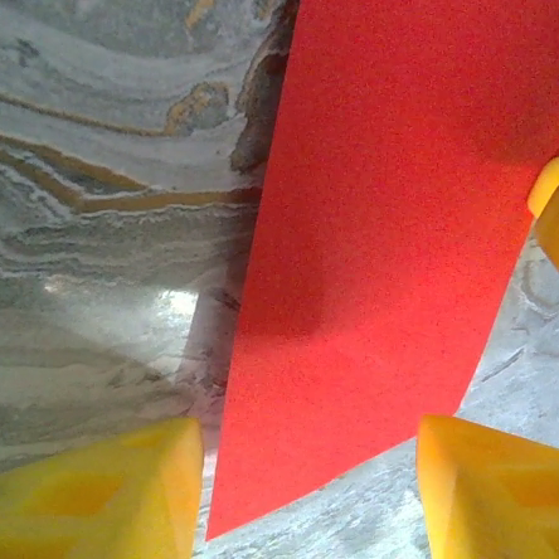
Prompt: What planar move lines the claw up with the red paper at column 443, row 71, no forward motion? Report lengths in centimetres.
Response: right 2.5, then up 6.3

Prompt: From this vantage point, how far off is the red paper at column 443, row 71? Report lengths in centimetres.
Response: 9.2

